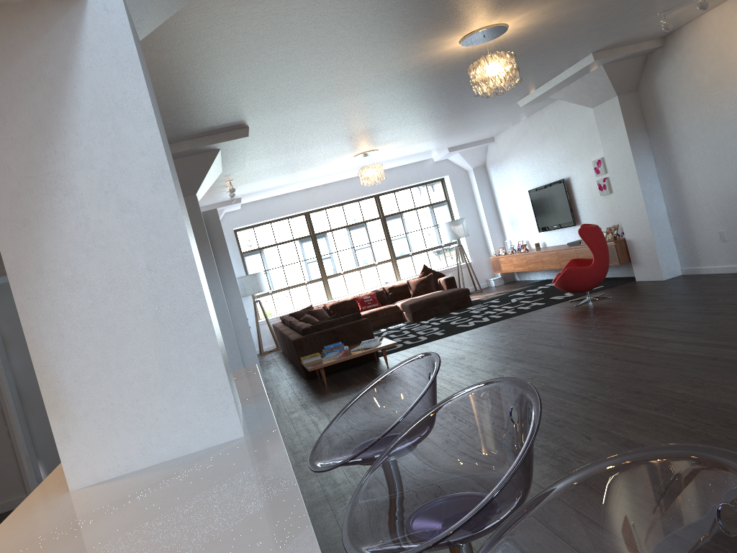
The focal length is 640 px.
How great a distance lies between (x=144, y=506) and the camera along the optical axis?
177cm

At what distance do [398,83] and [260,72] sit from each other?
1939mm

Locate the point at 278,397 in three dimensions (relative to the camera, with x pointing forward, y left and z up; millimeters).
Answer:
(7612, 1069, -1438)

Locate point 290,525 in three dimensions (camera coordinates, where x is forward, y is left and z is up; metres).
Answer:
(1.36, 0.17, -0.53)

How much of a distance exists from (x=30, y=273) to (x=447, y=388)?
4.25m

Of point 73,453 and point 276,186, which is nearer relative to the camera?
point 73,453

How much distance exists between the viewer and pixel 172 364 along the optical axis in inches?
88.1

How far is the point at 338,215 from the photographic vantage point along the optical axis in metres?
13.6

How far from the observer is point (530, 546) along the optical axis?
3.21 feet

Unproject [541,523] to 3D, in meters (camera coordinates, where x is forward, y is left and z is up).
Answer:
(0.99, -0.27, -0.38)

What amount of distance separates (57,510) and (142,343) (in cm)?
58

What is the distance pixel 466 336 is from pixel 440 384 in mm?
2364

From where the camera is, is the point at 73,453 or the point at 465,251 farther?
the point at 465,251

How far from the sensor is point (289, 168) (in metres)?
10.1

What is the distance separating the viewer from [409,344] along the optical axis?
8.88 metres

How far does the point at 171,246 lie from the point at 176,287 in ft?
0.48

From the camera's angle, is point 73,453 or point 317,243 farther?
point 317,243

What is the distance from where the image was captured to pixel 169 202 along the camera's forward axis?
2248 millimetres

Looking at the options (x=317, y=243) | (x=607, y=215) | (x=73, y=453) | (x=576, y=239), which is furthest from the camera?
(x=317, y=243)

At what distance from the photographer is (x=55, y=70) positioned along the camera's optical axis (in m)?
2.18

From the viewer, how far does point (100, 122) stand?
2.20 meters

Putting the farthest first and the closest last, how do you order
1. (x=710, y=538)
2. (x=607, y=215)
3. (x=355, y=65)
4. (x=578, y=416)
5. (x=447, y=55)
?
(x=607, y=215), (x=447, y=55), (x=355, y=65), (x=578, y=416), (x=710, y=538)

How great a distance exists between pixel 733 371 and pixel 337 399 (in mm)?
3705
